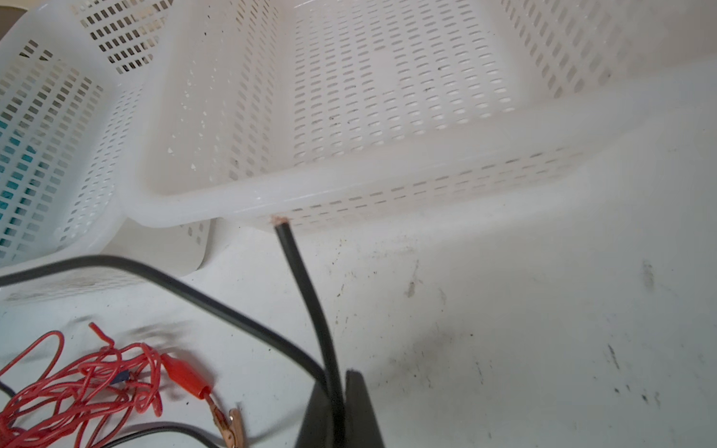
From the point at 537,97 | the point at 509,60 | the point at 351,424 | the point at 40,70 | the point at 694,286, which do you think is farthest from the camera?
the point at 40,70

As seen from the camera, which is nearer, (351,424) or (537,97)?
(351,424)

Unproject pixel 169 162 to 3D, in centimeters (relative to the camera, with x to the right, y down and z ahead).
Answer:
(-9.6, -3.0, 15.6)

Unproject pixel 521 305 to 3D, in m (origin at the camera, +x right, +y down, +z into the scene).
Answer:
(0.087, 0.041, 0.181)

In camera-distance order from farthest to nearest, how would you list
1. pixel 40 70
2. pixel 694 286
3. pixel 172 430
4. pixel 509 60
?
pixel 40 70
pixel 509 60
pixel 172 430
pixel 694 286

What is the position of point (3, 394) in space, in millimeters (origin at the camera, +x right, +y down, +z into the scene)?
(-285, 128, 245)

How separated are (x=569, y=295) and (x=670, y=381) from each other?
0.047m

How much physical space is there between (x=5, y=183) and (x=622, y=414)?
1.583 ft

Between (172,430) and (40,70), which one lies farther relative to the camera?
(40,70)

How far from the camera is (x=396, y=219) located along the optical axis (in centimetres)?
22.1

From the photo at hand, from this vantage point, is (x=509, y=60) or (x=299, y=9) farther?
(x=299, y=9)

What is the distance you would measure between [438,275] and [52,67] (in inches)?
18.42

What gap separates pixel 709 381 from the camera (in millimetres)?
151

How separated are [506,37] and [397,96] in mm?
91

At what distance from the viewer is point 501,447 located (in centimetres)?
15.8

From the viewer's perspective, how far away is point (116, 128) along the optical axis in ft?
1.174

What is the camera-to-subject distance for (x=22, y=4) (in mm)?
369

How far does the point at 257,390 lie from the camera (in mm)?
197

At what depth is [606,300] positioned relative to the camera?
173mm

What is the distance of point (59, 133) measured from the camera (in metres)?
0.331

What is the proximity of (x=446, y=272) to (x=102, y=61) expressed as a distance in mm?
471

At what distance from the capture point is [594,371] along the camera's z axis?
0.162 meters

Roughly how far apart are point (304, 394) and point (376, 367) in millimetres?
45
